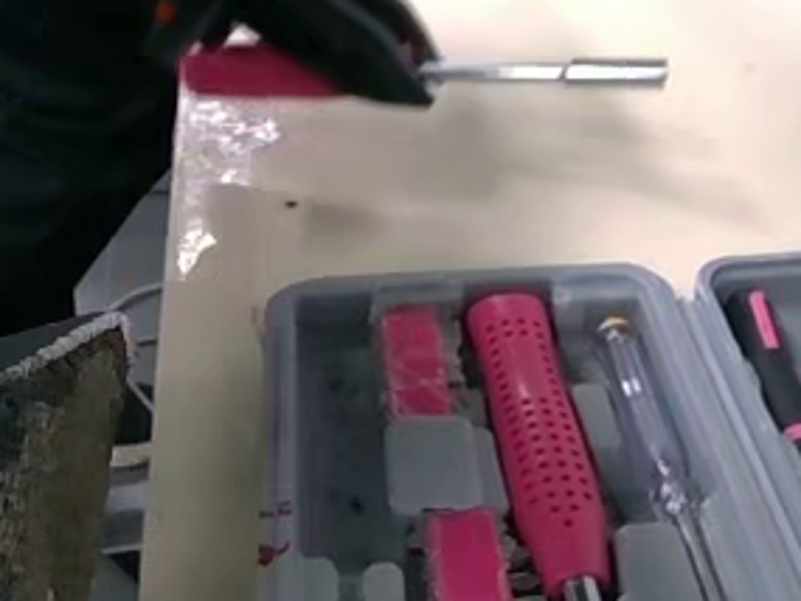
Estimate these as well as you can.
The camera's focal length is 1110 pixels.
> Is the pink dotted handle wider than 1 cm in width? Answer yes or no.
yes
> Toward which side of the image, left or right, must the metal shaft move to be horizontally centred?
left
